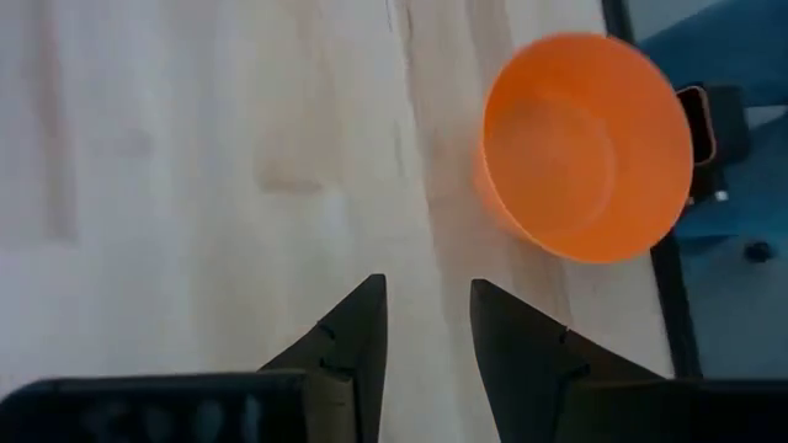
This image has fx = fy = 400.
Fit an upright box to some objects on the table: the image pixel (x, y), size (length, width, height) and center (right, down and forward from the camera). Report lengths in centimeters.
- orange plastic cup: [586, 153]; [11.4, 11.0, 4.9]; [10.3, -3.8, 22.4] cm

